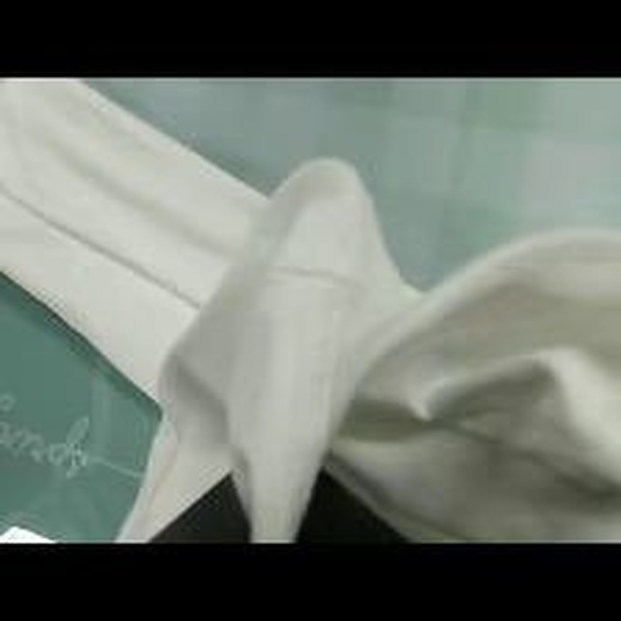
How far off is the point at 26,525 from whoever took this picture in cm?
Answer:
48.9
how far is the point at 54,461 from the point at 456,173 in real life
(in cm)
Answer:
34.4
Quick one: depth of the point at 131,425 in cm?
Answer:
44.8
